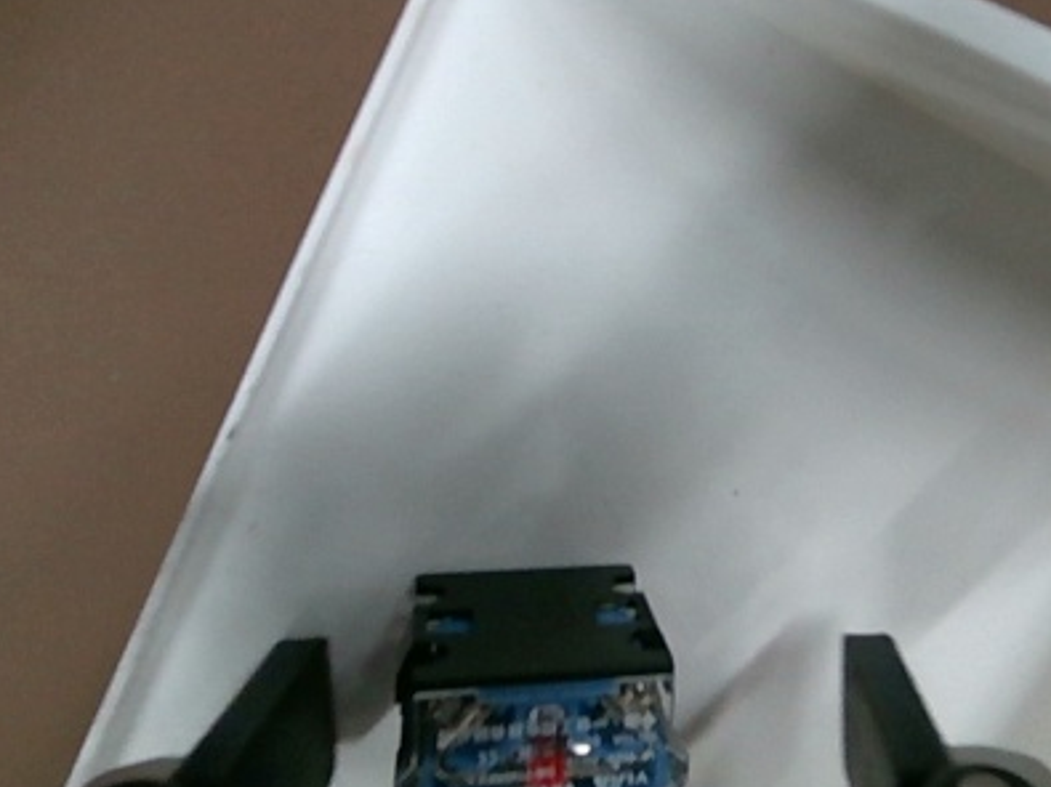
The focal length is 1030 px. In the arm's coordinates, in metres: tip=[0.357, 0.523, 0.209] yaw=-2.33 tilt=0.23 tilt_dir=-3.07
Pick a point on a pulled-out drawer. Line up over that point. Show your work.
Pulled-out drawer: at (677, 320)
Spot straight below the gripper: (588, 668)
Offset right in the image: about 0.015 m
Offset up in the image: about 0.058 m
Image right, in the arm's axes = (cos(yaw), sin(yaw)) = (cos(-2.33), sin(-2.33)) = (-0.688, -0.725)
Image up, in the arm's axes = (-sin(yaw), cos(yaw)) = (0.725, -0.688)
Move = offset right * image right + offset up * image up = 0.015 * (-0.688, -0.725) + 0.058 * (0.725, -0.688) = (0.032, -0.051) m
New position = tip + move = (0.357, 0.523) + (0.032, -0.051) = (0.389, 0.472) m
Distance to move = sqrt(0.032^2 + (-0.051)^2) = 0.060 m
Lined up to begin with (within 0.02 m)? 0.060 >= 0.02, so no
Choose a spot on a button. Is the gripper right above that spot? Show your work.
Button: at (536, 753)
Spot straight below the gripper: (588, 668)
Offset right in the image: about -0.010 m
Offset up in the image: about 0.010 m (measured in the arm's xy plane; from this camera angle, the point appears below the landing spot)
Image right, in the arm's axes = (cos(yaw), sin(yaw)) = (cos(-2.33), sin(-2.33)) = (-0.688, -0.725)
Image up, in the arm's axes = (-sin(yaw), cos(yaw)) = (0.725, -0.688)
Move = offset right * image right + offset up * image up = -0.010 * (-0.688, -0.725) + 0.010 * (0.725, -0.688) = (0.014, 0.000) m
New position = tip + move = (0.357, 0.523) + (0.014, 0.000) = (0.371, 0.523) m
Distance to move = sqrt(0.014^2 + 0.000^2) = 0.014 m
Lined up (within 0.02 m)? 0.014 < 0.02, so yes
